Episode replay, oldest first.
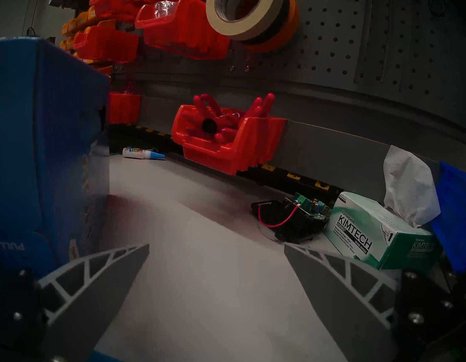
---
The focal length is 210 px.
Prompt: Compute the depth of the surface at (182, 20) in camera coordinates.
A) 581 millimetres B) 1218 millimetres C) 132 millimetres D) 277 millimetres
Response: D

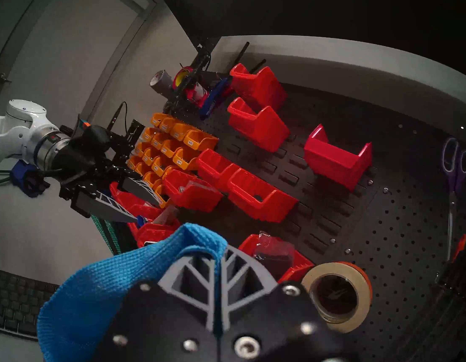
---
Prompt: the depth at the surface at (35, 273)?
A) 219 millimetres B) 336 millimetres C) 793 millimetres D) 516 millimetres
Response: B

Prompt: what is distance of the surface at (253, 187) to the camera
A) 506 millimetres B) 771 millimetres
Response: A

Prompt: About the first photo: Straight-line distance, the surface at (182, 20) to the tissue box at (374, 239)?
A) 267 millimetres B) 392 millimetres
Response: B

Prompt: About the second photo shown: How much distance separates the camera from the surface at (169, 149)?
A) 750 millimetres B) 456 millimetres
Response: A

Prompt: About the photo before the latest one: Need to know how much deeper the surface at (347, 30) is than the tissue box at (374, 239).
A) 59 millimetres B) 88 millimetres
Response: A

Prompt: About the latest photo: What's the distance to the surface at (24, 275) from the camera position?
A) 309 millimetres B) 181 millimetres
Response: A

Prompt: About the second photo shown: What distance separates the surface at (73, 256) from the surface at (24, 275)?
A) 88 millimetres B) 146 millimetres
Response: B

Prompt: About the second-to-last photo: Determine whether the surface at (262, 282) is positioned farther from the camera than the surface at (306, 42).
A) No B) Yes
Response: A

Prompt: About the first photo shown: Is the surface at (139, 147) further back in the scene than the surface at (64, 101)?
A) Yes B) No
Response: A

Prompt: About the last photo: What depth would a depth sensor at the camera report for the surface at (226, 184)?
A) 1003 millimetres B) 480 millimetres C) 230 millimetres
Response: B

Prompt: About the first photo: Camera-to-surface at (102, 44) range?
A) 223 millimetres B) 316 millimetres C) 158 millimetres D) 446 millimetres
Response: D

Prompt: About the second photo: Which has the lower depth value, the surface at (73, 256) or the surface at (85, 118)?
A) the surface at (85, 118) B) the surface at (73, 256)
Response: B

